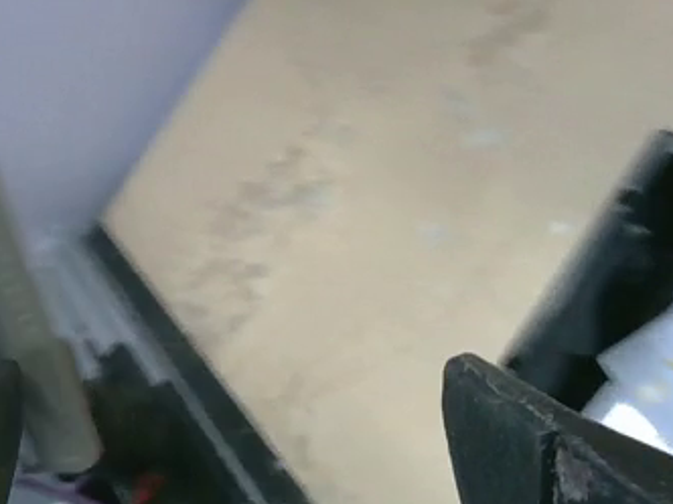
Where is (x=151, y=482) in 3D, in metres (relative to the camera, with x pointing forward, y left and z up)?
(0.587, 0.141, -0.176)

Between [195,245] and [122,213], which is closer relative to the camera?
[195,245]

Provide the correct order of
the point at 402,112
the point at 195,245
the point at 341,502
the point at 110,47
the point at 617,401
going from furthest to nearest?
the point at 110,47
the point at 195,245
the point at 402,112
the point at 341,502
the point at 617,401

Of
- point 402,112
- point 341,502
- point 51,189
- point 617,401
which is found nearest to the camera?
point 617,401

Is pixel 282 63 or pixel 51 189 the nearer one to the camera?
pixel 282 63

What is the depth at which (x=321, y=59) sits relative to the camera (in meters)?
0.653

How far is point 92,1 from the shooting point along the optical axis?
2.261 ft

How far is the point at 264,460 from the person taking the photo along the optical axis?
0.542 metres

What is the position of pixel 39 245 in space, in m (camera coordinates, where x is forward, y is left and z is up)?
(0.798, 0.309, 0.007)

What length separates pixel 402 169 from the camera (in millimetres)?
561

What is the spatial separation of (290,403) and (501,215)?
7.38 inches

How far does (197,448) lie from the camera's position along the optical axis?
57.7cm

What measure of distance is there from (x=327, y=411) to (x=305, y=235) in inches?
5.42

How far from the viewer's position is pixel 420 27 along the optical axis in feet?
1.963

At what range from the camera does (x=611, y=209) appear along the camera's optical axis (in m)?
0.372

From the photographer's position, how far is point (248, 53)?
719mm

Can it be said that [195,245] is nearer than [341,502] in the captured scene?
No

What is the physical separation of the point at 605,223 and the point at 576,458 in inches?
11.49

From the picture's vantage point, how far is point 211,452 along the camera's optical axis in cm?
56.9

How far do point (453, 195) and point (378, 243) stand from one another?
0.060m

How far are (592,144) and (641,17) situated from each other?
82 mm

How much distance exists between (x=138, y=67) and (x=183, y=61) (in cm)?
4.5

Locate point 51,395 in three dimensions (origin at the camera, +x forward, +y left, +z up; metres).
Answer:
(0.145, 0.054, -0.027)
